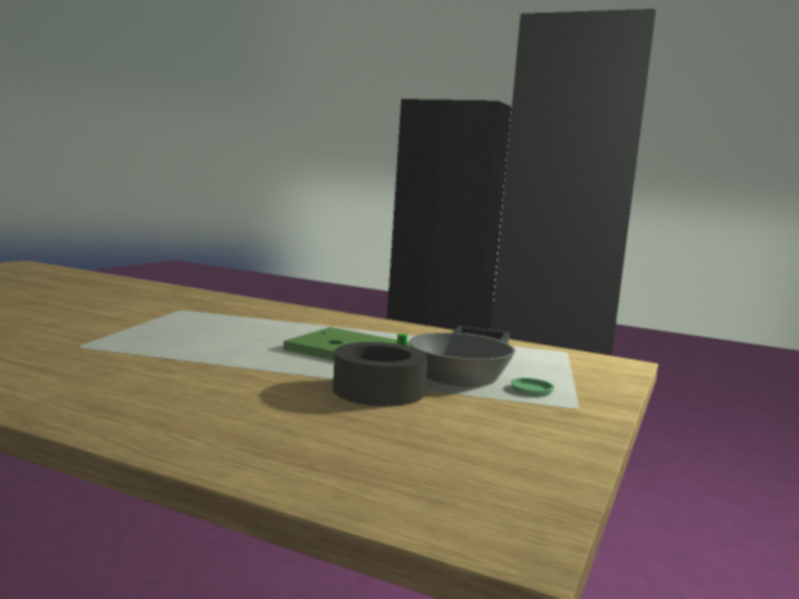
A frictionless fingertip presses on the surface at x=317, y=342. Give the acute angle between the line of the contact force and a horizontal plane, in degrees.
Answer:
88 degrees
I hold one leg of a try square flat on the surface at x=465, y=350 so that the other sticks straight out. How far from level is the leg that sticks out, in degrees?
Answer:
27 degrees
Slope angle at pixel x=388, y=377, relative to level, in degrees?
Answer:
90 degrees
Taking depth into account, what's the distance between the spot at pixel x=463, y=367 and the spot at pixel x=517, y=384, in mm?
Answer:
88 mm
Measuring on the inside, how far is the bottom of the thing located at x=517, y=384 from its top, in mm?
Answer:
6 mm
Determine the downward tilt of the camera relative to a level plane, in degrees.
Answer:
10 degrees
